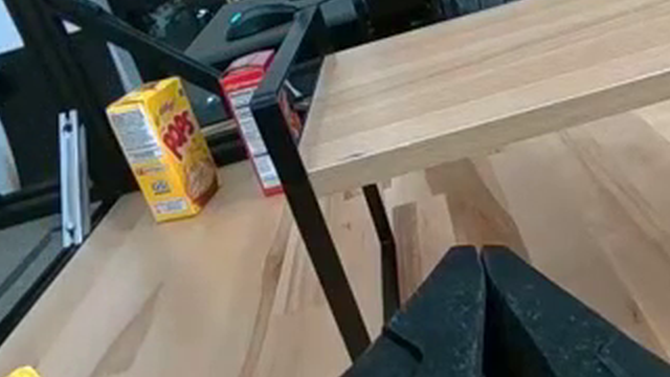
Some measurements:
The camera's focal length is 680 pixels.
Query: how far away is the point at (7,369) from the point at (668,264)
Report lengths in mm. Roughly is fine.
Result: 463 mm
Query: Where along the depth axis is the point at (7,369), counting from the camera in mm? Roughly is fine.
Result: 530 mm
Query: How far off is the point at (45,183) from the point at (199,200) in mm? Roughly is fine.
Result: 290 mm
